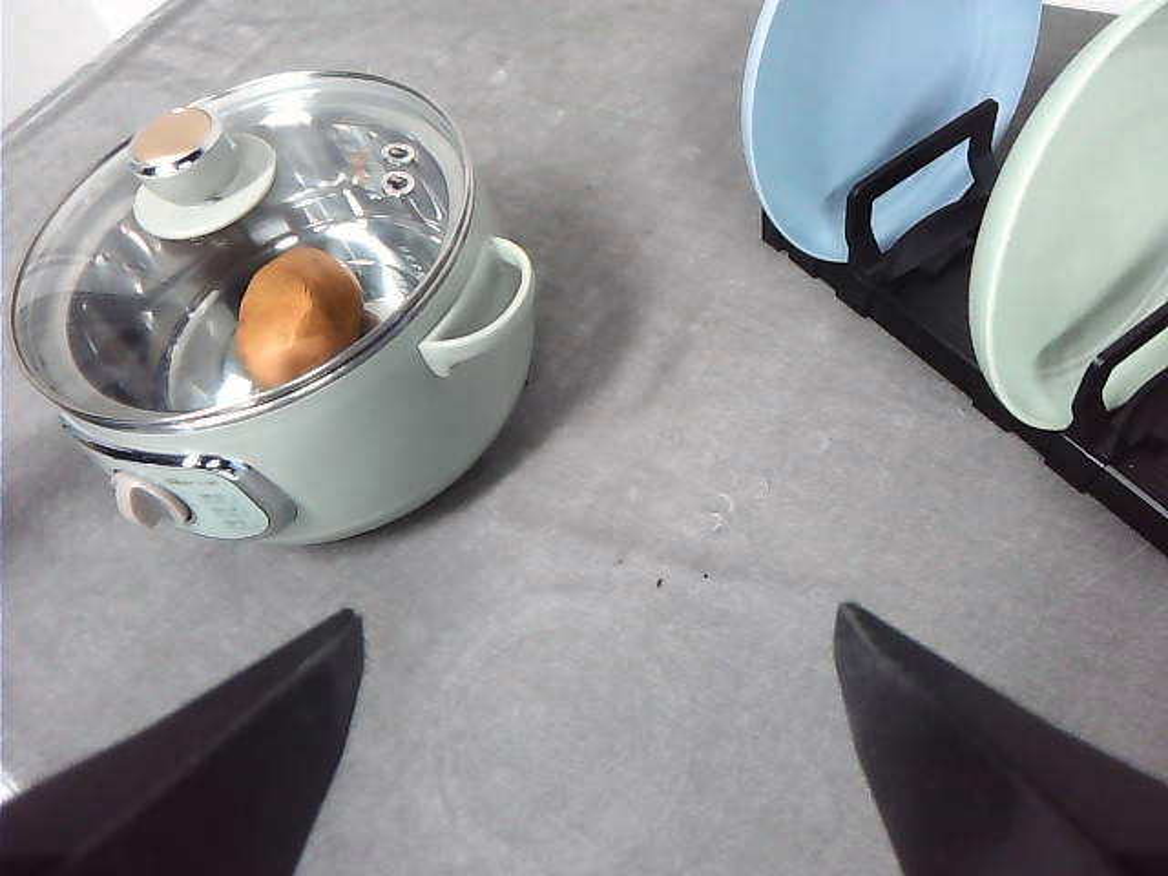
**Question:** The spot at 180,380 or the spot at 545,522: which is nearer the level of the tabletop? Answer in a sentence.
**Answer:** The spot at 545,522 is lower.

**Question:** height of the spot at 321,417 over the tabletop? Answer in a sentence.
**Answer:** It's 11 cm up.

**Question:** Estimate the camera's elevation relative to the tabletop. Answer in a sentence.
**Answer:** The camera is at 40 cm.

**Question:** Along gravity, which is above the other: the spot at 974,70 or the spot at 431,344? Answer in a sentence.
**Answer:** It's the spot at 431,344.

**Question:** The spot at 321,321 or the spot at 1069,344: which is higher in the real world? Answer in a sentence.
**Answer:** It's the spot at 321,321.

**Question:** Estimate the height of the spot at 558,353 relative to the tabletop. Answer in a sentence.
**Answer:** It's 0 cm up.

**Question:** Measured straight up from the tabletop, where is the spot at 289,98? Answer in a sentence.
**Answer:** It's 14 cm up.

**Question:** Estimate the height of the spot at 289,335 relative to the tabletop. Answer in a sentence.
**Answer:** It's 9 cm up.

